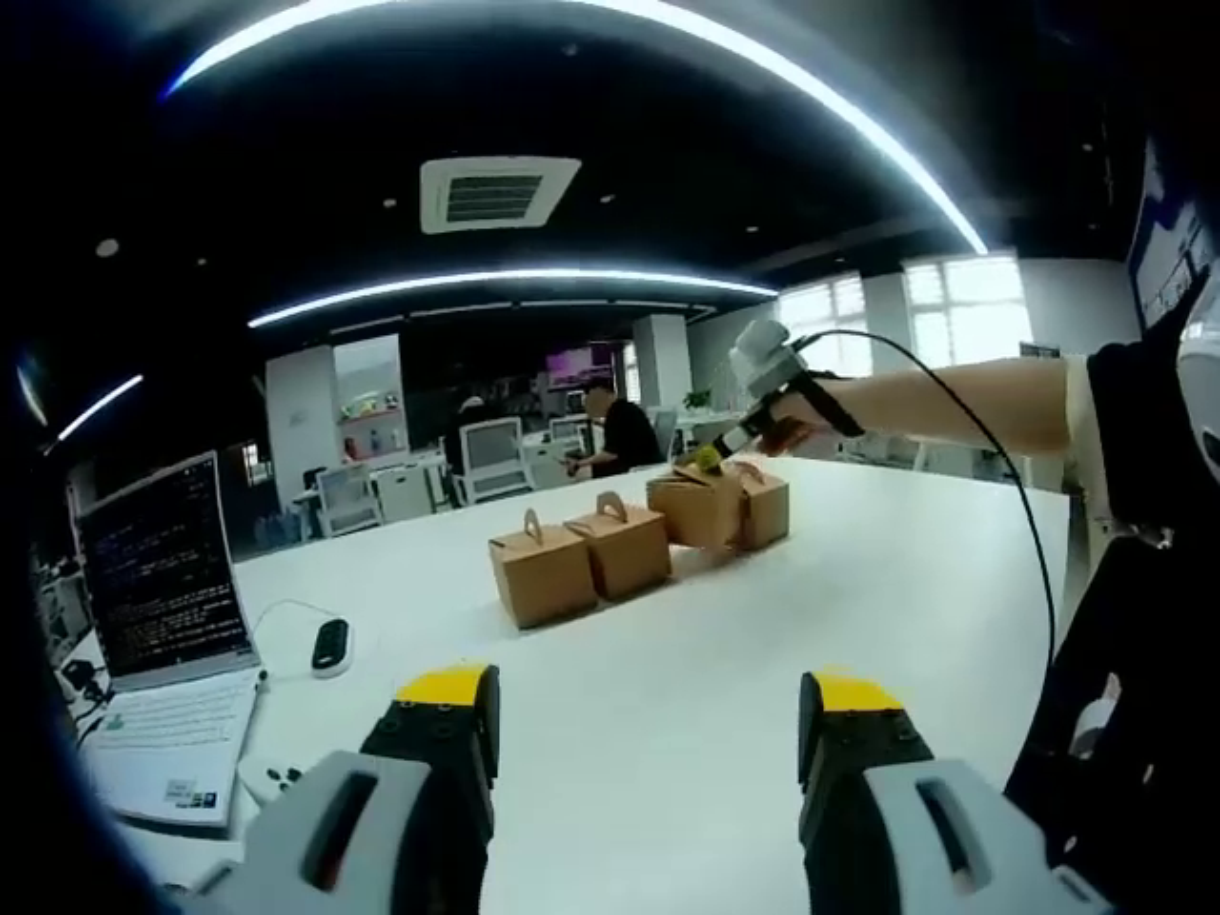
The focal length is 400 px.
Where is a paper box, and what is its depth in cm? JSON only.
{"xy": [700, 504], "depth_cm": 49.1}
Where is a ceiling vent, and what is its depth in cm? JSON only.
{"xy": [488, 191], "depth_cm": 181.4}
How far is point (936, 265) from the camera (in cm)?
320.2
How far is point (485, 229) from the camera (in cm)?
244.5
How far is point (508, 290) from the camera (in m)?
4.15
